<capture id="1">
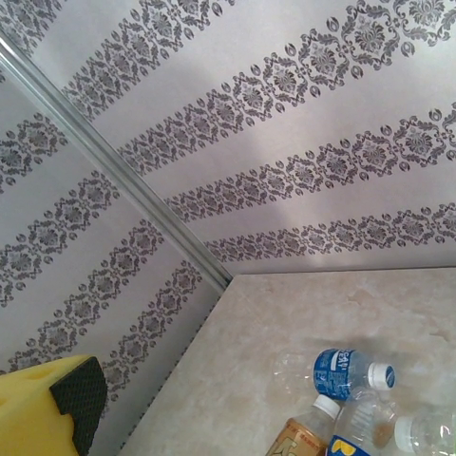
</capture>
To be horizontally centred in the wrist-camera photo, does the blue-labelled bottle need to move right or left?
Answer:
Left.
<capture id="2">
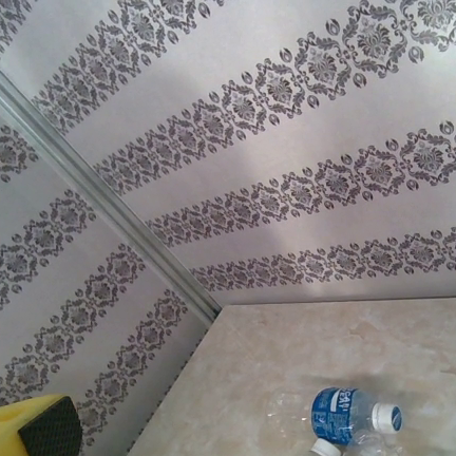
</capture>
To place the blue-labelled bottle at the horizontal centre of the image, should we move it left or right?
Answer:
Left.
